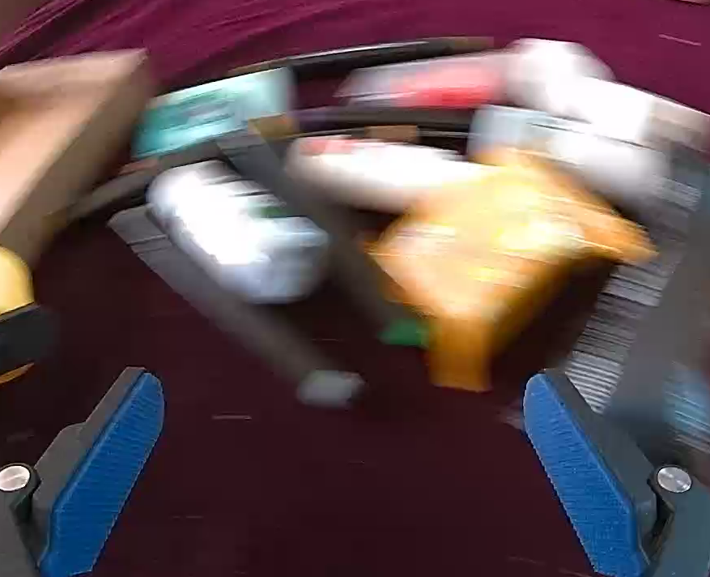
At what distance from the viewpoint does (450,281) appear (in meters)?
0.166

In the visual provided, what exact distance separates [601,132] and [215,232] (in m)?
0.171

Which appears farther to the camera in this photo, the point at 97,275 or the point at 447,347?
the point at 97,275

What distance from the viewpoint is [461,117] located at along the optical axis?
0.230 m

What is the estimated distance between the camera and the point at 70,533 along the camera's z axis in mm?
65

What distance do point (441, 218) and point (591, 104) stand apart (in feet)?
0.328

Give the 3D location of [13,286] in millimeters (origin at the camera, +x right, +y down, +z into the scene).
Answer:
(-115, 2, 140)

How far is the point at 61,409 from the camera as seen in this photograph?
19.6cm

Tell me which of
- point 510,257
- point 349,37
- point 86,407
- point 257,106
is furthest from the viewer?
point 349,37

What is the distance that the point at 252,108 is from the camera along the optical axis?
0.261 m

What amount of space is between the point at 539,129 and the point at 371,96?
3.79 inches

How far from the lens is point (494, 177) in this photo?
18.4cm

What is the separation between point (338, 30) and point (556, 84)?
0.174 metres

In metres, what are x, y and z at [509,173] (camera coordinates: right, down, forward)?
(0.060, -0.044, 0.184)

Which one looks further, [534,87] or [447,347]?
[534,87]

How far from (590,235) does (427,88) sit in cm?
13.2

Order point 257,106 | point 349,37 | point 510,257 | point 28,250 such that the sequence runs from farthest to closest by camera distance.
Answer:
point 349,37, point 257,106, point 28,250, point 510,257

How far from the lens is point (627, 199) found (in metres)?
0.188

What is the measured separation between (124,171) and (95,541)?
0.840 feet

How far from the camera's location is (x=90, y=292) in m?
0.230

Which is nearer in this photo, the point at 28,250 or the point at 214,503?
the point at 214,503

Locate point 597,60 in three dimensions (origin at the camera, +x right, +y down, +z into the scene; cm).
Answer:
(15.6, -14.1, 26.7)

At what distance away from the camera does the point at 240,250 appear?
179 mm
